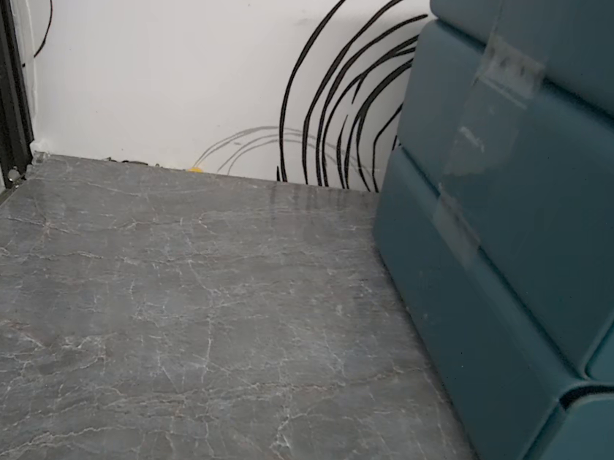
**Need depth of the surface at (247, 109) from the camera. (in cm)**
That's 48.5 cm.

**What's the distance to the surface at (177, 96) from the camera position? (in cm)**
That's 47.7 cm.

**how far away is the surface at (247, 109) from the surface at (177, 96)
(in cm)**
I get 7.1 cm.

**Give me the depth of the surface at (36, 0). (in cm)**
About 43.5 cm from the camera.

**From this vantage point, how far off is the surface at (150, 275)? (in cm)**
Approximately 32.7 cm.

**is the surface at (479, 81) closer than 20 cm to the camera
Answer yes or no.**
No

